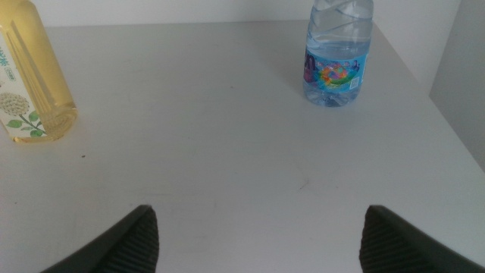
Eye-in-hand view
- the tea bottle at (30, 72) left/right of gripper: Left.
- the tea bottle at (30, 72) forward separation from the jaw tips along the gripper's axis: 218 mm.
- the tea bottle at (30, 72) above/below tool axis (wrist cam): Up: 16 mm.
